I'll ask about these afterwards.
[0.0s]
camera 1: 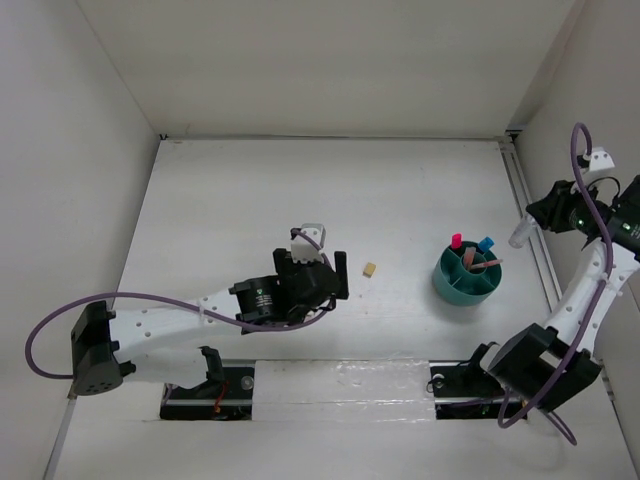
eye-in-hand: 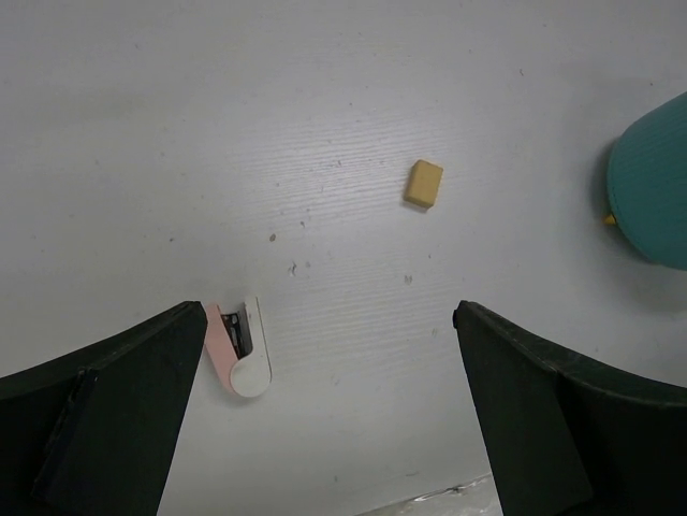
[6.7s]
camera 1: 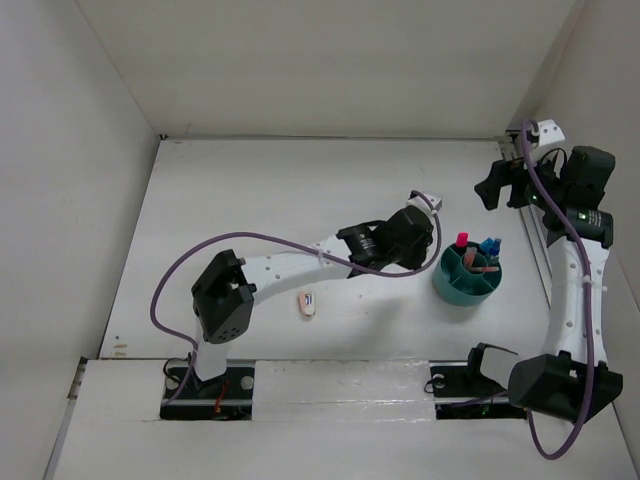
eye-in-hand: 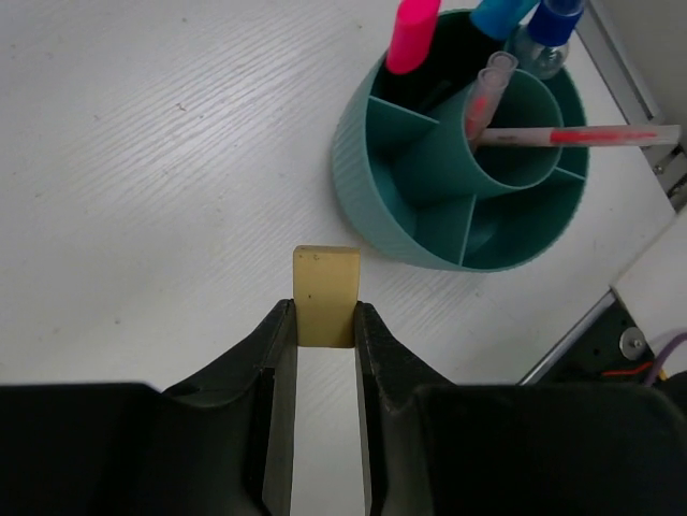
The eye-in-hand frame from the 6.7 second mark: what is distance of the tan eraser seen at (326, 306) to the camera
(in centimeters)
14.2 cm

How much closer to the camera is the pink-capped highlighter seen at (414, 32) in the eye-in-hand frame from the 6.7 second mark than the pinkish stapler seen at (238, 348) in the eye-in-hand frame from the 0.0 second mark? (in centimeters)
8.2 cm

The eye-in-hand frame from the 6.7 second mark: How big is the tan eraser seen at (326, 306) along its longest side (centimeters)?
3.5 cm

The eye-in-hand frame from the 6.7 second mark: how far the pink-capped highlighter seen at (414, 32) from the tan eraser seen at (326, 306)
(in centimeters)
13.6 cm

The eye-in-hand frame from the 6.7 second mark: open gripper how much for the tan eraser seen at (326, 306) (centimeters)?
2.2 cm

